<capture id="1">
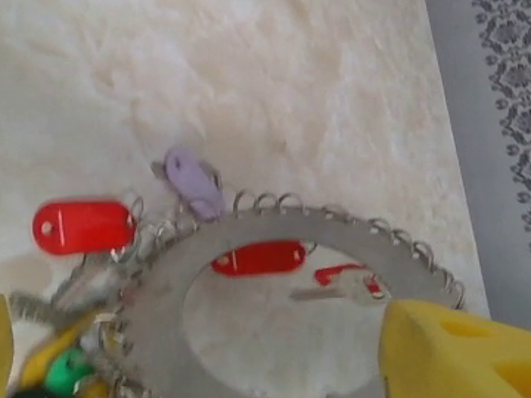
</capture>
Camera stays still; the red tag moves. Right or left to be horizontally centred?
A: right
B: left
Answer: A
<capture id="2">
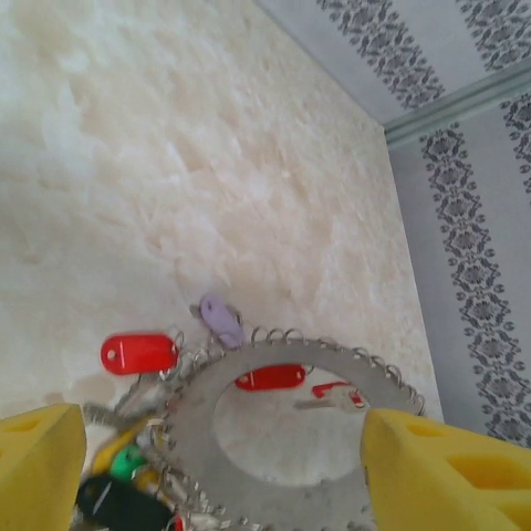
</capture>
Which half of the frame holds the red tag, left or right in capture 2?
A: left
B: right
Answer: A
